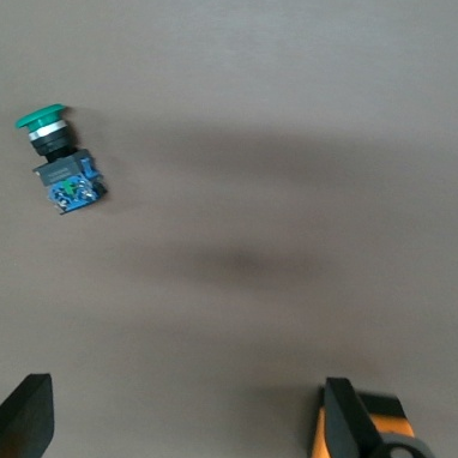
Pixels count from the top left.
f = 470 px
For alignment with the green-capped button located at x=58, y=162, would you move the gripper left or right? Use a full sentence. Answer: Aligning the TCP with the green-capped button located at x=58, y=162 requires a shift to the left.
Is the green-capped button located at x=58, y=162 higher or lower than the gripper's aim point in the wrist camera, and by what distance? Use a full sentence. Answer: Relative to where the jaws point in the wrist view, the green-capped button located at x=58, y=162 is 8.1 centimetres up.
